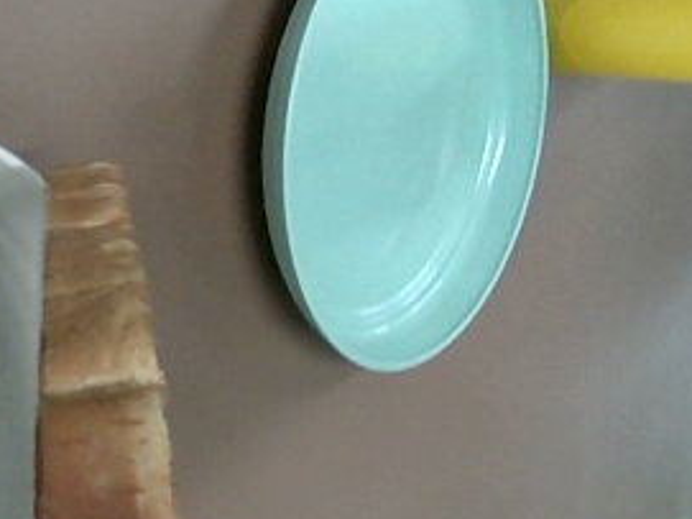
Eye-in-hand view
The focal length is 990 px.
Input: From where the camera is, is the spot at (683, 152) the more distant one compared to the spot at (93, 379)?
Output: Yes.
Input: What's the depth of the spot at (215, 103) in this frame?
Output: Close to 354 mm.
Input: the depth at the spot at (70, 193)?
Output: 200 mm.
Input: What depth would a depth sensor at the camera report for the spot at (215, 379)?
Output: 380 mm or so.
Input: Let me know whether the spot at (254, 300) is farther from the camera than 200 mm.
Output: Yes.
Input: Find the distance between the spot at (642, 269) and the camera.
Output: It's roughly 753 mm from the lens.
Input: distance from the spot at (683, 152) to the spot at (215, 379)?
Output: Around 505 mm.
